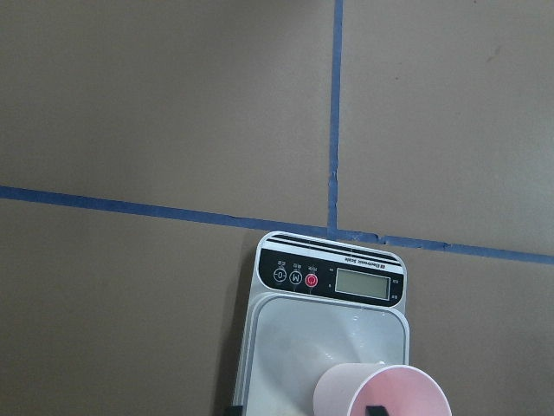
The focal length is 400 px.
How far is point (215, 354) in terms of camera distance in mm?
343

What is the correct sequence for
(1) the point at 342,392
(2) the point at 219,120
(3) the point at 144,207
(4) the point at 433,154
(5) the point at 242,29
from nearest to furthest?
(1) the point at 342,392
(3) the point at 144,207
(2) the point at 219,120
(5) the point at 242,29
(4) the point at 433,154

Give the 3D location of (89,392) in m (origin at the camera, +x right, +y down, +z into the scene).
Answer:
(-0.146, 0.142, 0.313)

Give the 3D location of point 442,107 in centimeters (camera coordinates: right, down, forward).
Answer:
(19.0, -11.9, 46.3)

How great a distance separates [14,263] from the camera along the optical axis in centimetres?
31.7

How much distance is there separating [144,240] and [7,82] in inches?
7.06

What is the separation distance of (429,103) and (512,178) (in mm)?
131

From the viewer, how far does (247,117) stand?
1.299ft

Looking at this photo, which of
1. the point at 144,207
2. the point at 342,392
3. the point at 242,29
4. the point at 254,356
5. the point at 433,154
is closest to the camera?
the point at 342,392

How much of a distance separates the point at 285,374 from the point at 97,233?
0.19m

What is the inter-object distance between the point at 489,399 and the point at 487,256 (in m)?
0.14

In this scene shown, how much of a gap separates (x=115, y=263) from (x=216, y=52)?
0.736 ft

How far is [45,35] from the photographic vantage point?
36.0cm

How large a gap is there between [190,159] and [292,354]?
19.3 centimetres

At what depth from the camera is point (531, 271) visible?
450 millimetres

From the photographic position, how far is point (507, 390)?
0.41 meters

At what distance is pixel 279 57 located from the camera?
1.375ft

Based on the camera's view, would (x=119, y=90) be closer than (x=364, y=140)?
Yes

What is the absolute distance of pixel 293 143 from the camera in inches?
15.88

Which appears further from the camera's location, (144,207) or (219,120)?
(219,120)

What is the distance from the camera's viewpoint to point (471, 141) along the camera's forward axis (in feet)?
1.52

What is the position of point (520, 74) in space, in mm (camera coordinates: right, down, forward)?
(308, -172, 507)

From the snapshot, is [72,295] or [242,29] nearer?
[72,295]
